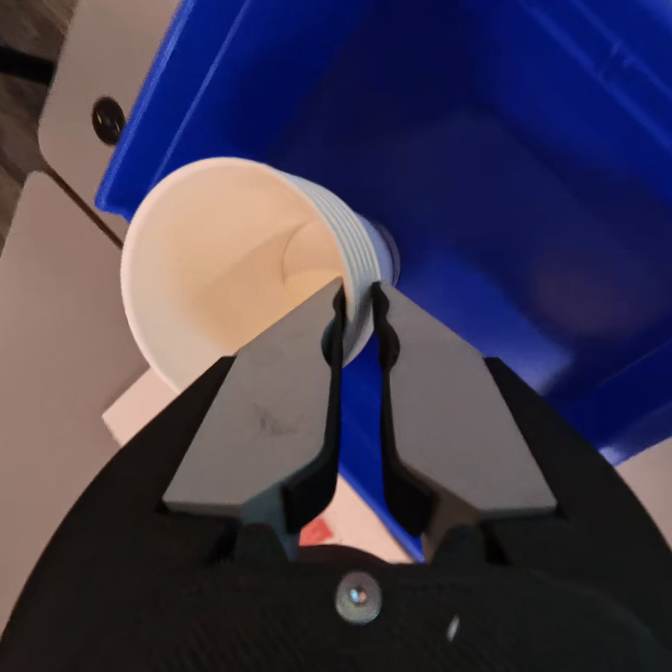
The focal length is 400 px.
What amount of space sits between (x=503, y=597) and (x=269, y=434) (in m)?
0.046

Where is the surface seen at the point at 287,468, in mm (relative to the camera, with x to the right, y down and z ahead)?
(-8, 23, 71)

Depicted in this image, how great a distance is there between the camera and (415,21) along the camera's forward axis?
0.709 ft

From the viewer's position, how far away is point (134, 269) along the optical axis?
0.495 feet

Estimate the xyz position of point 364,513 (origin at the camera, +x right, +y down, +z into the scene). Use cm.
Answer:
(2.6, 14.9, 34.2)

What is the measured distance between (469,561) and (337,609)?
0.020 m

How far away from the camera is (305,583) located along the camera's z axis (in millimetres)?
53

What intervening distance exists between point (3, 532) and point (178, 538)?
2.469 ft

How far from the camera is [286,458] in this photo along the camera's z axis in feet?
0.239

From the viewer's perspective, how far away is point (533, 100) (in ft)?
0.672

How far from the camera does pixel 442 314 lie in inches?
10.35

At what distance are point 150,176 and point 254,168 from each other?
137mm

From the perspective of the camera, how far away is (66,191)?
37.0 centimetres

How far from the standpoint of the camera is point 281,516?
0.071m

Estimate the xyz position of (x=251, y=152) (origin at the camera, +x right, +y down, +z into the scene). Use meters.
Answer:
(-0.055, -0.122, 0.264)

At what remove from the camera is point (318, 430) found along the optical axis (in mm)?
78
